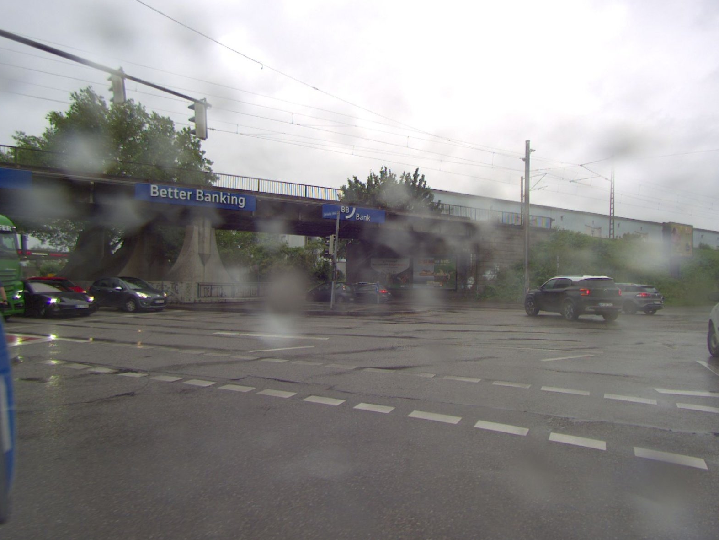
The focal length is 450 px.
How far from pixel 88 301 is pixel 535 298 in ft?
58.6

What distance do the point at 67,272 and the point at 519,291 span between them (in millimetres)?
32212

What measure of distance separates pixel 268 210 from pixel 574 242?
88.9 ft

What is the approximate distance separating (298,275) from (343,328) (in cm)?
3382

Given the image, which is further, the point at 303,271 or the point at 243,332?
the point at 303,271

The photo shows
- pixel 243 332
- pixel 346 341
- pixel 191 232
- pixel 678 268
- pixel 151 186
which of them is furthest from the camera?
pixel 678 268

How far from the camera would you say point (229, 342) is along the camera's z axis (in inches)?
403

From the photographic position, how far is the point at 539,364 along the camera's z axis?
786cm

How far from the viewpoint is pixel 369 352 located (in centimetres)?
899

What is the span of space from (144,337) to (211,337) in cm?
164

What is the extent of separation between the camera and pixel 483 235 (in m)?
38.1

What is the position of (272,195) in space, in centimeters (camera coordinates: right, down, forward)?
(-541, -441, 2775)

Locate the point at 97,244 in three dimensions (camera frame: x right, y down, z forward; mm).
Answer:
(-17734, -1685, 29787)

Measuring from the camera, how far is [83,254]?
29.2 meters

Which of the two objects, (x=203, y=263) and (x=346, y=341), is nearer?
(x=346, y=341)

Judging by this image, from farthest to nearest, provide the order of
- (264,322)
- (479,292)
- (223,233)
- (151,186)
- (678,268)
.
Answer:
(223,233), (678,268), (479,292), (151,186), (264,322)

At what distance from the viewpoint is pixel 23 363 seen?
7609 mm

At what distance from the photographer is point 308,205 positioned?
3041 centimetres

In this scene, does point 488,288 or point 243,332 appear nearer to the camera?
point 243,332

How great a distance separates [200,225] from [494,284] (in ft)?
78.0

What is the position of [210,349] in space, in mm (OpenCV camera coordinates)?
(-3108, 1593, 9253)

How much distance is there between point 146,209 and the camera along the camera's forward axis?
26.5m

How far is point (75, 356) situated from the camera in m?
8.45
